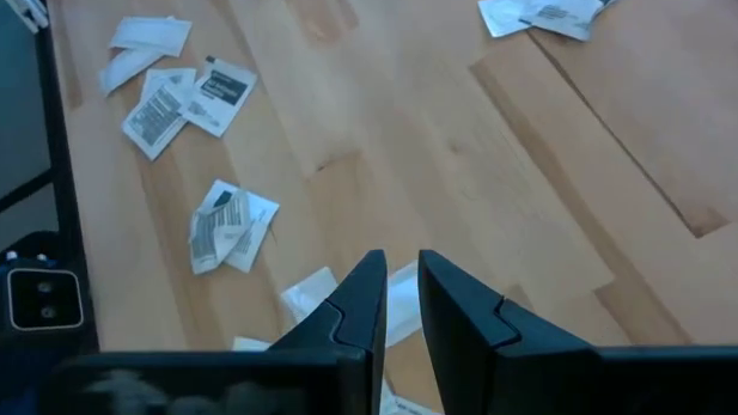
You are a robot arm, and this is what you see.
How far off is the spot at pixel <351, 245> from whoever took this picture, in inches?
9.6

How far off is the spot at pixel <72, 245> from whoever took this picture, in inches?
12.1

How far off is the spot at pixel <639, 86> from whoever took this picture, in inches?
8.7

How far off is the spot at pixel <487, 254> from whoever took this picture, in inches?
8.7

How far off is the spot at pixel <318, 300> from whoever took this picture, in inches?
9.4

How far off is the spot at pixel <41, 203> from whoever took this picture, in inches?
13.1

